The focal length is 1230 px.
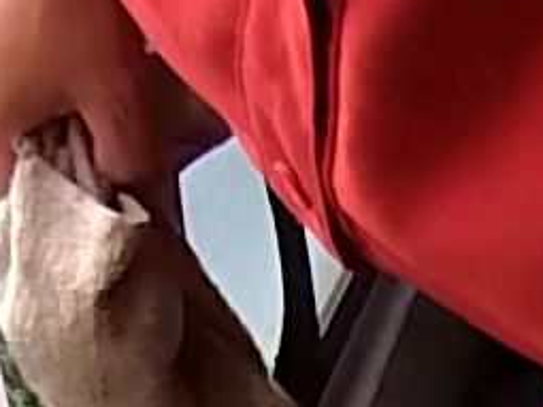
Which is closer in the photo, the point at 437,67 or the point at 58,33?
the point at 437,67

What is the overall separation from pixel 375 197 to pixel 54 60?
24.9 centimetres

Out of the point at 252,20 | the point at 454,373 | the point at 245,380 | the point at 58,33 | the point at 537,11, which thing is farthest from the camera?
the point at 454,373

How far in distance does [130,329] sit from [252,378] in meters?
0.128

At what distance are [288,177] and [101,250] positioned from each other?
0.195m

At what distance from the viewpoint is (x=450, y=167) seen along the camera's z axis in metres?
0.206

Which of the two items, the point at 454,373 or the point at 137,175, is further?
the point at 454,373

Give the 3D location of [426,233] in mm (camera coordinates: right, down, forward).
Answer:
(28, 5, 222)

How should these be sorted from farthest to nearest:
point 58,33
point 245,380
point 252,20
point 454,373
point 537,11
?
point 454,373
point 245,380
point 58,33
point 252,20
point 537,11

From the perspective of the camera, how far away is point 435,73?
0.649 feet

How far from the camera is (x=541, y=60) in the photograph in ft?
0.600

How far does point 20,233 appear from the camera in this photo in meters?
0.461

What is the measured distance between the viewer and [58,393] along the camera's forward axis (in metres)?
0.474

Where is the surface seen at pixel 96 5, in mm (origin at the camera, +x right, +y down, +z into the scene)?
(-62, -71, 446)

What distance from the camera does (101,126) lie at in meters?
0.458

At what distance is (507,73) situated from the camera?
7.42 inches

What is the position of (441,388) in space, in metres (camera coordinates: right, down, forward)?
(0.202, 0.220, 1.454)

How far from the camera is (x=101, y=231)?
449 mm

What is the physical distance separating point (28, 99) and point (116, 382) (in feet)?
0.360

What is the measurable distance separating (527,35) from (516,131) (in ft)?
0.057

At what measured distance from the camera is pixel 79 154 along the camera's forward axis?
1.555 feet

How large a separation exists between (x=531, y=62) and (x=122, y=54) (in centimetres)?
28.6

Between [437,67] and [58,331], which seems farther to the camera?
[58,331]
